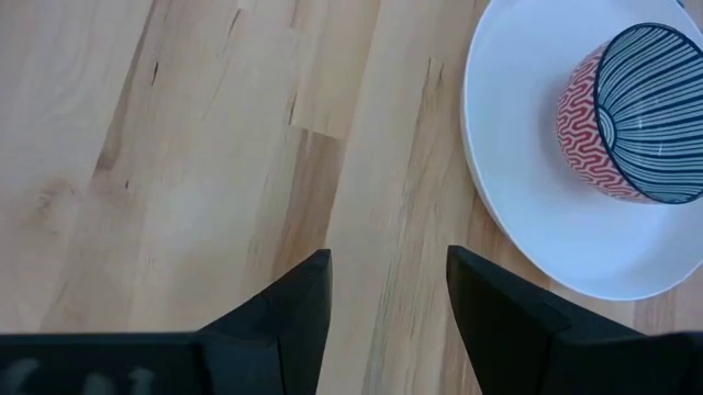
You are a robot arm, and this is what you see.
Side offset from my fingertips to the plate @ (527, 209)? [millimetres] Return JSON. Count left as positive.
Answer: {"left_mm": -117}
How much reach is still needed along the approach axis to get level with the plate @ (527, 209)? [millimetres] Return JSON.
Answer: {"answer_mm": 148}
